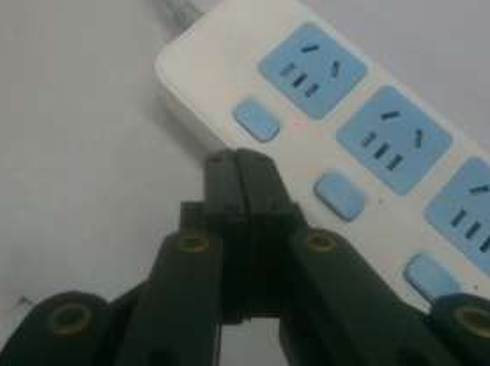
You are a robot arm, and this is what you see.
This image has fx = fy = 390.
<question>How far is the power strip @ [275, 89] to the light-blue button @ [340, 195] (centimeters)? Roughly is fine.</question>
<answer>5 centimeters</answer>
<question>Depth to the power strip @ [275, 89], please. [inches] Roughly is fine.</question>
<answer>6 inches</answer>
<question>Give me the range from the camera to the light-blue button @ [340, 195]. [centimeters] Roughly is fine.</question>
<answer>14 centimeters</answer>
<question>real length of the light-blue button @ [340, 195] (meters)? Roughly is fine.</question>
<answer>0.02 meters</answer>
